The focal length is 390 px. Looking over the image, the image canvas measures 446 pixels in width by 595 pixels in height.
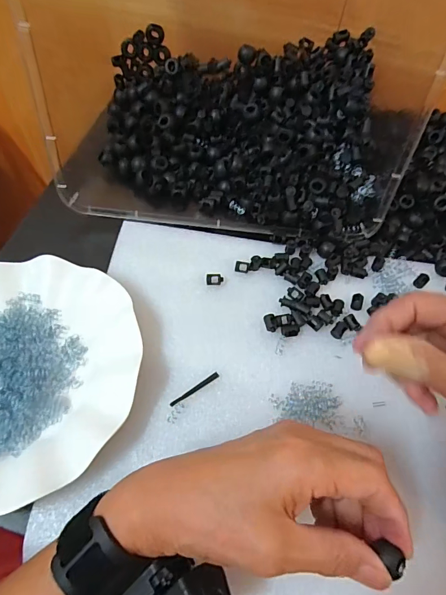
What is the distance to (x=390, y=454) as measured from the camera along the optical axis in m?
0.282

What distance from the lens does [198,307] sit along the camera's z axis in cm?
33.3

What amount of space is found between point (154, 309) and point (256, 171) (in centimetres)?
16.1

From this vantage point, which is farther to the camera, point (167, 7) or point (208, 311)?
point (167, 7)

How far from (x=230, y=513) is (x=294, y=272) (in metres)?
0.213

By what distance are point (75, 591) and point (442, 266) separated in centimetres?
36.4

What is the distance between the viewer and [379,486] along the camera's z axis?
0.630ft

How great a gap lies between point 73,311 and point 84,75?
39.2cm

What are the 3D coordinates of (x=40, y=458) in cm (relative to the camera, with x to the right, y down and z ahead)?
(-12.1, 10.6, 25.8)

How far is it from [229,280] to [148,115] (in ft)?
0.612

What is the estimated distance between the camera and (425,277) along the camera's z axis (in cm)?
35.4

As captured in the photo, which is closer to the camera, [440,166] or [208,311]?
[208,311]

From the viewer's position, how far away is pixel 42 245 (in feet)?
1.215

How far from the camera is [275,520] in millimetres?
183

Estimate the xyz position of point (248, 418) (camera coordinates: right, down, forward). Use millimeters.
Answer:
(19, 90, 289)

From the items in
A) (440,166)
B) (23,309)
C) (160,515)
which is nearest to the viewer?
(160,515)

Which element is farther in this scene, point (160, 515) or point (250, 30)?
point (250, 30)

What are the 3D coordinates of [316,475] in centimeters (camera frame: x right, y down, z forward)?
(4.5, 8.5, 18.6)

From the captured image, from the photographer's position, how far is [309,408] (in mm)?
290

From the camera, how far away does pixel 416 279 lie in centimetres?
35.6

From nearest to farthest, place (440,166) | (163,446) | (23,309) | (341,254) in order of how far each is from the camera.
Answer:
(163,446) < (23,309) < (341,254) < (440,166)

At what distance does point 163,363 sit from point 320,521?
0.493ft

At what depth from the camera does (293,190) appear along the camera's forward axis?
0.353 metres
